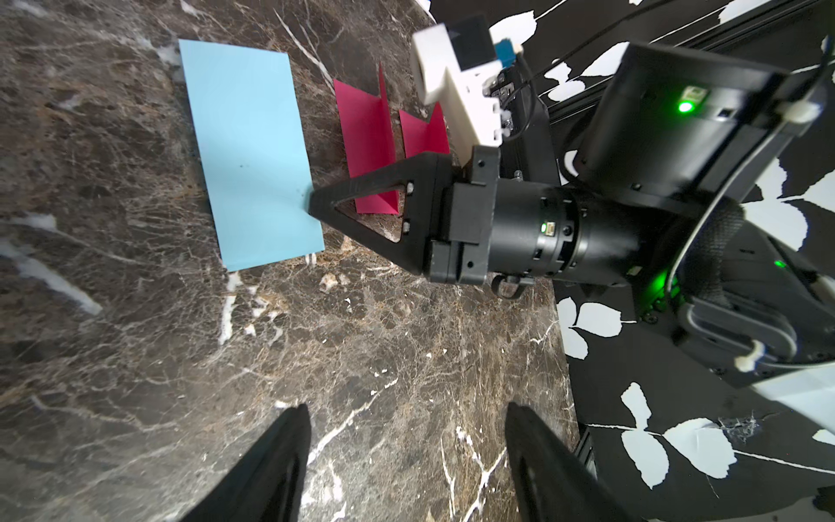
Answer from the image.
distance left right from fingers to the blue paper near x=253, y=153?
Left: 0.094 m

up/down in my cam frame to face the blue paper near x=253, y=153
Up

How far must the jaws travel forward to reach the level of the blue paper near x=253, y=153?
Roughly 0.121 m

